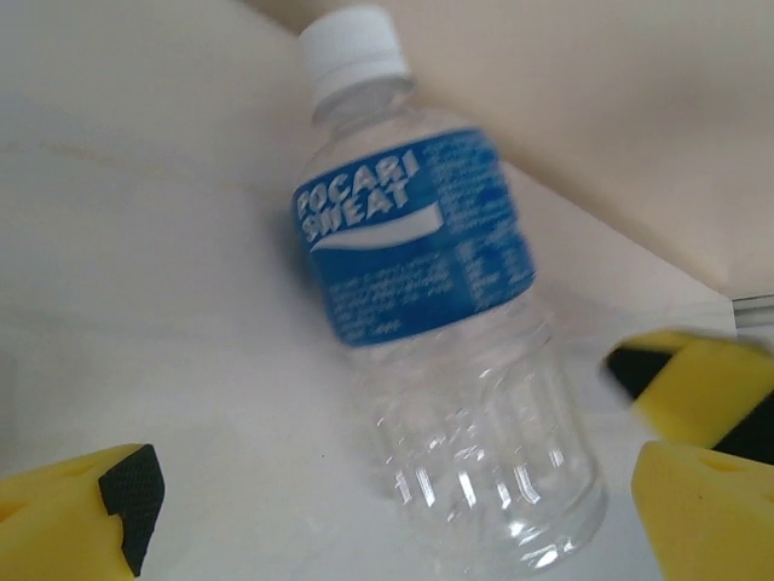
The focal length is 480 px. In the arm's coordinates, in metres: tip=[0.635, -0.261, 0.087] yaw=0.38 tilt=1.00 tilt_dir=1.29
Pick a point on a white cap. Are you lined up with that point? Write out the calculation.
White cap: pixel (352, 50)
Going straight down, the gripper lands at: (258, 455)
Error right in the picture ≈ -0.005 m, ignoring height (the point only appears right of the landing spot because of the viewpoint)
Error up in the picture ≈ 0.104 m
Picture right, in the arm's axes = (cos(yaw), sin(yaw)) = (cos(0.38), sin(0.38)) = (0.929, 0.371)
Picture up, in the arm's axes = (-sin(yaw), cos(yaw)) = (-0.371, 0.929)
Move = error right * picture right + error up * picture up = -0.005 * (0.929, 0.371) + 0.104 * (-0.371, 0.929) = (-0.043, 0.095) m
Target = tip + move = (0.635, -0.261) + (-0.043, 0.095) = (0.592, -0.166) m
Distance to move = sqrt((-0.043)^2 + 0.095^2) = 0.104 m
Lined up (within 0.02 m)? 0.104 >= 0.02, so no
